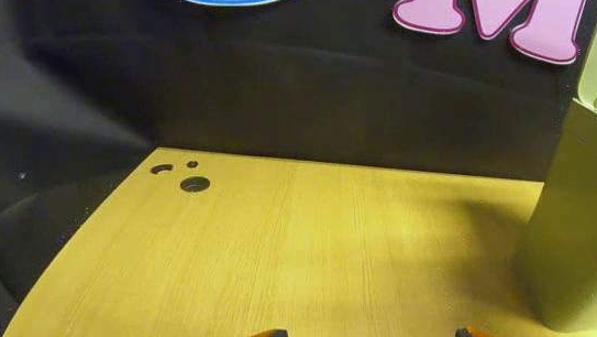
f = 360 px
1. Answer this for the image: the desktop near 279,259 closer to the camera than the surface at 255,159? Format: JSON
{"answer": true}
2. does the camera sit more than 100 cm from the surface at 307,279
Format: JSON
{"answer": false}
